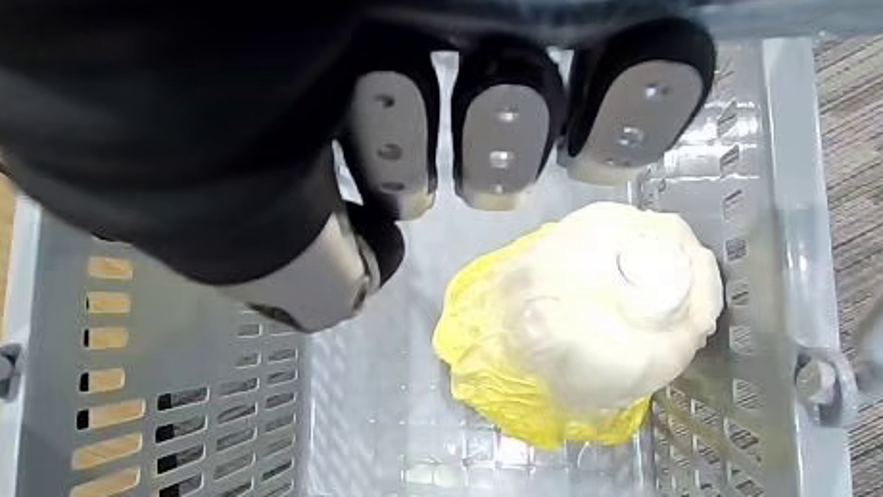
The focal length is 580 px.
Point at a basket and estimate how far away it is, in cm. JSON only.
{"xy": [227, 488], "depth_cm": 29.9}
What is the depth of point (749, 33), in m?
0.07
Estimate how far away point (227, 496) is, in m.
0.30
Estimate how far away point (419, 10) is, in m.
0.07
